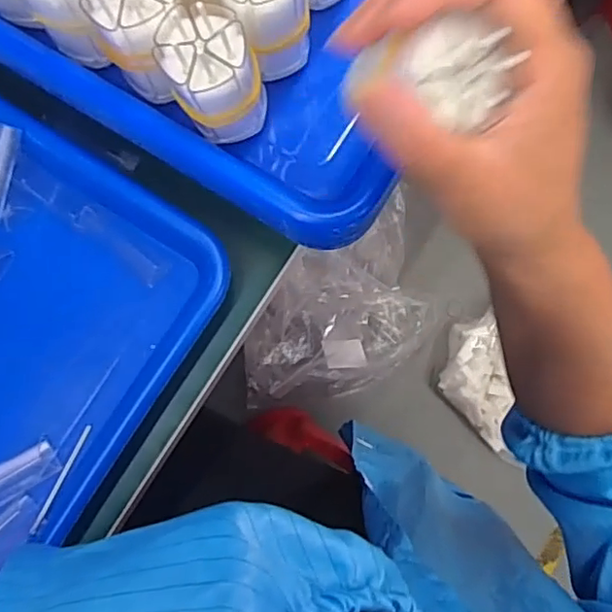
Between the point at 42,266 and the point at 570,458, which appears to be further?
the point at 42,266

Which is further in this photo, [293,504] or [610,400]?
[293,504]

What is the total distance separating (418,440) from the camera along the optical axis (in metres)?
1.021

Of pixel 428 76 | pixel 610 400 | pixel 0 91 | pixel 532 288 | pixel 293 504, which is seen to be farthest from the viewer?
pixel 293 504

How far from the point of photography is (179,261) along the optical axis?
339mm

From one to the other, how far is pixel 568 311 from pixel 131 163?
23.8 centimetres

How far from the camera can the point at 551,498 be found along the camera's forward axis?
1.129 feet

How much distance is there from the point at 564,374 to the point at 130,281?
0.237 metres

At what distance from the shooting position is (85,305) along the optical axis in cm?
34.3

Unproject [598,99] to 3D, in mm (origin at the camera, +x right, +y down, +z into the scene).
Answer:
(537, -378, 1064)

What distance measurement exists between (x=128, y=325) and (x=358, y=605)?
0.239m

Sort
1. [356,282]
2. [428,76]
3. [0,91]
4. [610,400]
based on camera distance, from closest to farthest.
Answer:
[428,76], [610,400], [0,91], [356,282]

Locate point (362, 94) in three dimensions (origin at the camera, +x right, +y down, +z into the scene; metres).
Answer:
(0.018, -0.066, 0.187)

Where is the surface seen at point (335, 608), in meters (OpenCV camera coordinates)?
(0.007, 0.070, 0.136)

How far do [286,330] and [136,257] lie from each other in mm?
530

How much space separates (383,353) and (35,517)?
2.413 ft

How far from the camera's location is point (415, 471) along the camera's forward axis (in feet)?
1.767

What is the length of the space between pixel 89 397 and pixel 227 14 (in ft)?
0.701

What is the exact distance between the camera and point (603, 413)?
29.1 cm

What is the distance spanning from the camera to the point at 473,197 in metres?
0.206

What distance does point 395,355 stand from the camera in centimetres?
101.0

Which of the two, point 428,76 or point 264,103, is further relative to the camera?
point 264,103

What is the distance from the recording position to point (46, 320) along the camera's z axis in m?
0.344
